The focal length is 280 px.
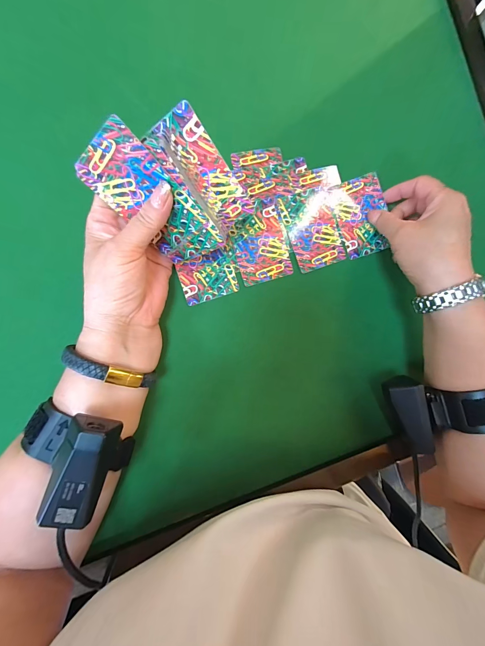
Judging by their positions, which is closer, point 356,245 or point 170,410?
point 170,410

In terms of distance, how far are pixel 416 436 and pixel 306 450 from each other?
0.107 metres

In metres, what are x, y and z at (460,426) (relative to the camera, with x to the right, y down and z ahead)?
(0.192, 0.092, 0.248)

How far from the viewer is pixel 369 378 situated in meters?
0.316

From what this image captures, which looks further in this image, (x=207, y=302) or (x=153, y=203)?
(x=207, y=302)

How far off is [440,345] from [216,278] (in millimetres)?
221

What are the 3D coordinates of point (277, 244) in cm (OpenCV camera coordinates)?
(3.9, -8.6, 30.7)

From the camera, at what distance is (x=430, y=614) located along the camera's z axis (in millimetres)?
143

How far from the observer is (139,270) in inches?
8.50

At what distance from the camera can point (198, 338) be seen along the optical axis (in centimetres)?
29.1

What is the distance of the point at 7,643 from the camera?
16.2 centimetres

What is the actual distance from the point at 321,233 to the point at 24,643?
1.279 ft

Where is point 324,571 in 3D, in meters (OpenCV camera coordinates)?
(0.050, 0.151, 0.170)

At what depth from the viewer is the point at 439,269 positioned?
0.242 m

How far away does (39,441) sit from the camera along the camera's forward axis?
0.674 ft

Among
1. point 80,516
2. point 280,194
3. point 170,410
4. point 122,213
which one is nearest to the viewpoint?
point 80,516

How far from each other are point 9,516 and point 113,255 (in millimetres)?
195

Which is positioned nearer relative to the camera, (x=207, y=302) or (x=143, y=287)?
(x=143, y=287)

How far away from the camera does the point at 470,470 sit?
245mm

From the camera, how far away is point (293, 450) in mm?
296

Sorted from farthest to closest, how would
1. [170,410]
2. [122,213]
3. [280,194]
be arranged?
[280,194] > [170,410] > [122,213]

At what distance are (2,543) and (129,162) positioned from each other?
276mm

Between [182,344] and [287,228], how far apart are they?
170 mm
